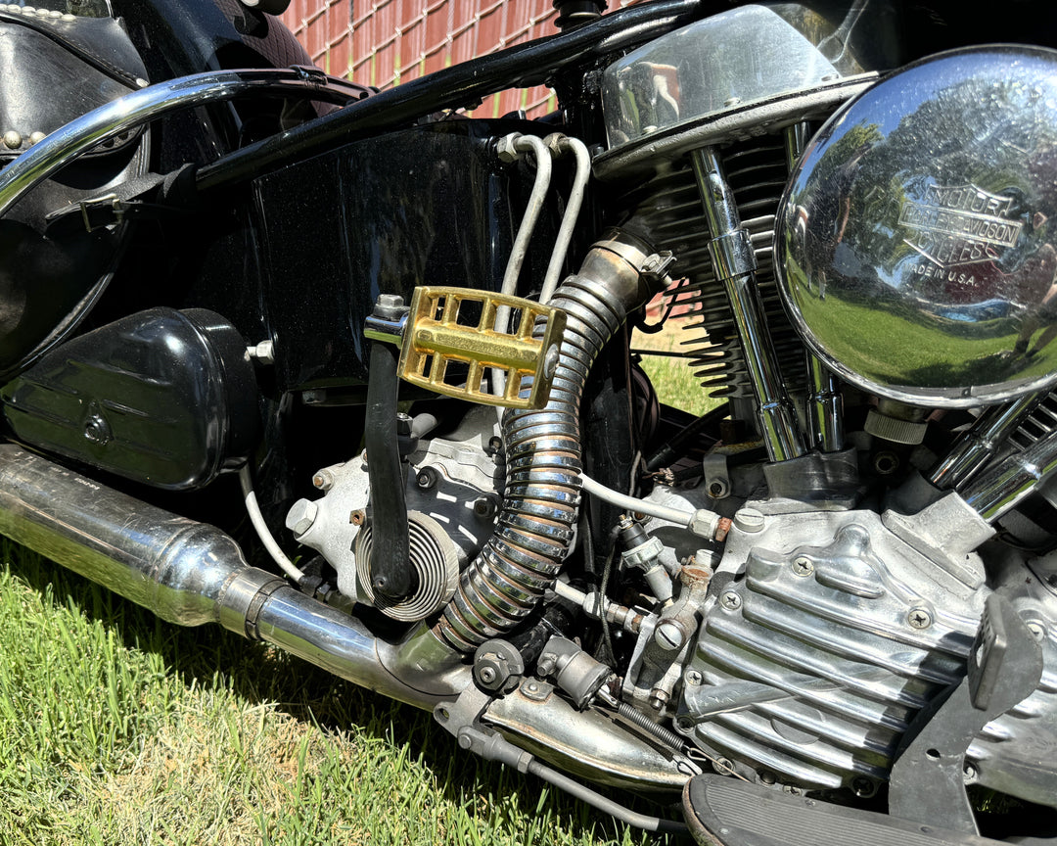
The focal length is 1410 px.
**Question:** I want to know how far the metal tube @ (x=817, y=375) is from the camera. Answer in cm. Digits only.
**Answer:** 90.8

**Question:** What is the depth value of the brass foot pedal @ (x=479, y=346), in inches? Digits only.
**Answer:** 33.7

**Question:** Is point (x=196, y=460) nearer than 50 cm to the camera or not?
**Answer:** No.

